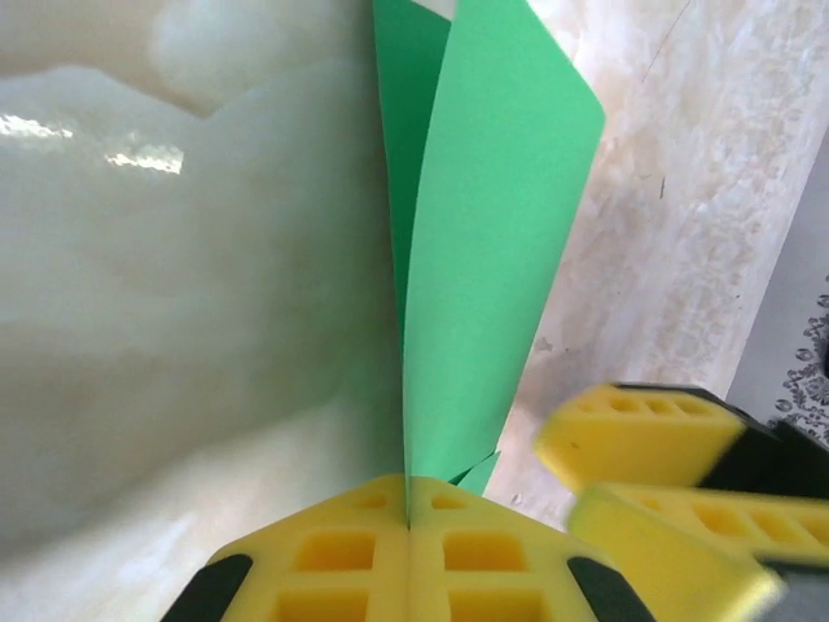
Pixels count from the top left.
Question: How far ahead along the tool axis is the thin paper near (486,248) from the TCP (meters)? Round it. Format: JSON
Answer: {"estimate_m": 0.04}

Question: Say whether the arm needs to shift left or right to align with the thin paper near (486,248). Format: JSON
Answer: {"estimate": "right"}

